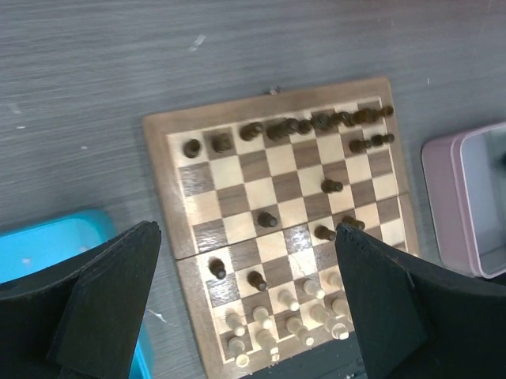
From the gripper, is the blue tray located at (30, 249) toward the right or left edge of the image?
left

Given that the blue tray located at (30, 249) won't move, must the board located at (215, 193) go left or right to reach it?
left

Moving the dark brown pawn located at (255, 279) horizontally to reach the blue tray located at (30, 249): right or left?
left

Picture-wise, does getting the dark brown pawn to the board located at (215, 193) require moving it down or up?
up

